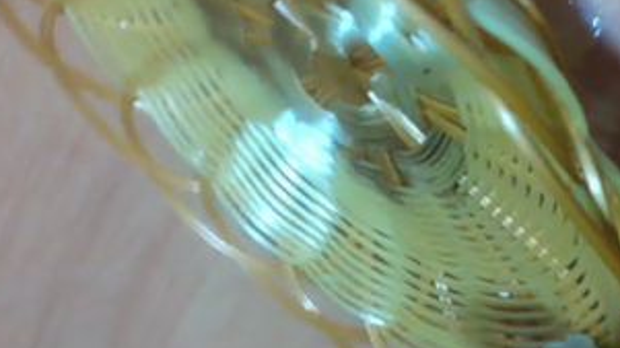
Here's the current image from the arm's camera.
the camera and the spot at pixel (610, 103) more than 6 inches apart? Yes or no?
=> Yes
Give the depth of the spot at pixel (54, 244) relative to the camera.
=> 14.8 inches
Identify whichever of the spot at pixel (452, 320) and the spot at pixel (112, 178) lies farther from the camera.
=> The spot at pixel (112, 178)
how much further back is the spot at pixel (11, 318) compared to the spot at pixel (614, 128)
=> 3.3 inches
What's the range from the camera to the spot at pixel (194, 285)?
=> 14.2 inches
